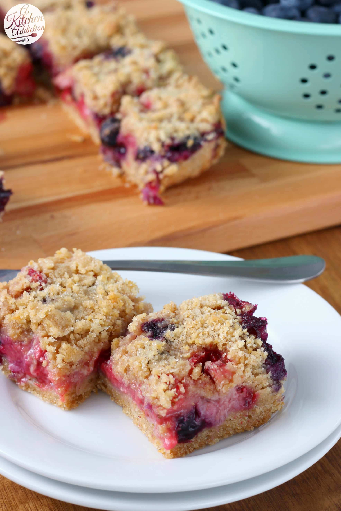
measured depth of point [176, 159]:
41.9 centimeters
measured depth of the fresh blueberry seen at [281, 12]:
40.0 centimeters
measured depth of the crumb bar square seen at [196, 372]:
27.4 centimeters
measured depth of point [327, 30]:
37.6 centimeters
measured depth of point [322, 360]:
30.0 centimeters
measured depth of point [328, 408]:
27.8 centimeters
